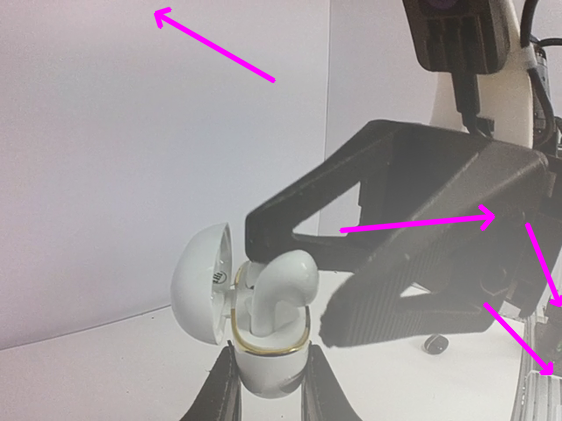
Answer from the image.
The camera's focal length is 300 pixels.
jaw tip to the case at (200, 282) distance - 0.042m
